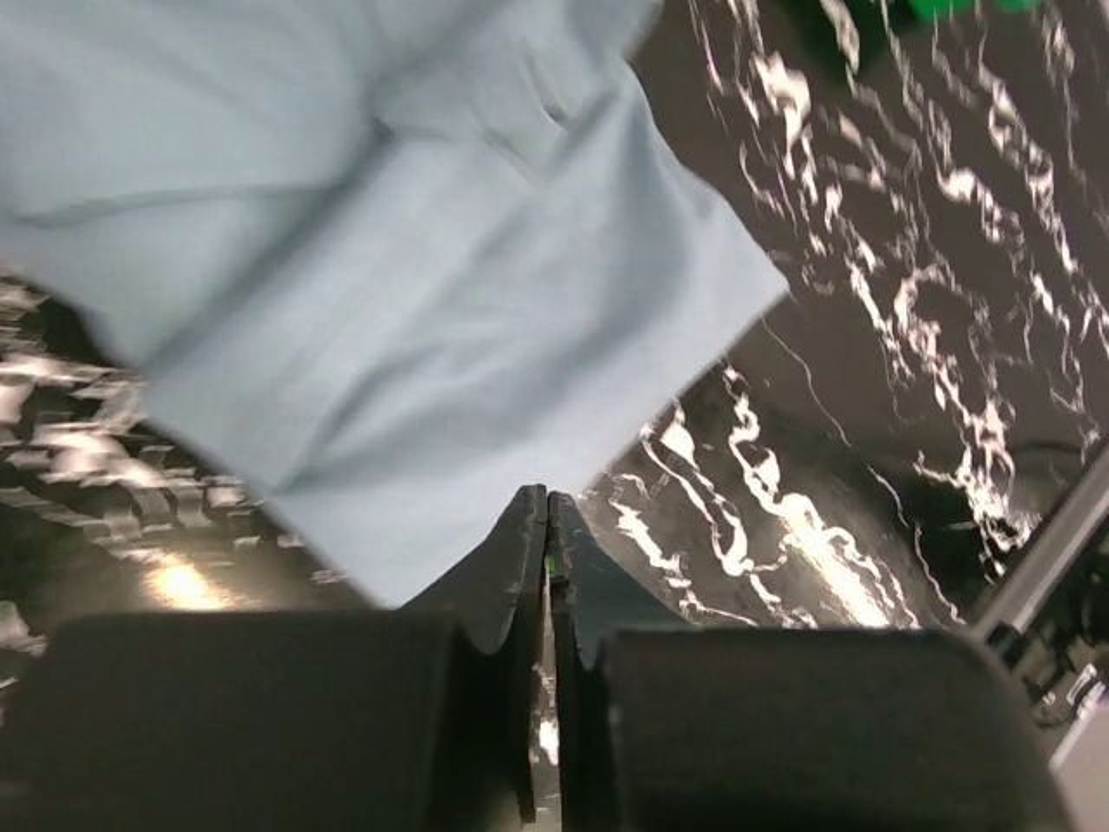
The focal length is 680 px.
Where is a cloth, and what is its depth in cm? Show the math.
Position in the image: (399, 247)
Edge pixels: (70, 302), (770, 302)
Size in the image = 770 − 70 = 700 px
Real size ≈ 27.6 cm
Distance from the camera = focal length × real size ÷ size in the image = 680 × 27.6 ÷ 700 = 26.8 cm
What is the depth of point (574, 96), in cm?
27.9
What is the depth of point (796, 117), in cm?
35.0
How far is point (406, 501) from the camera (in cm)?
26.6
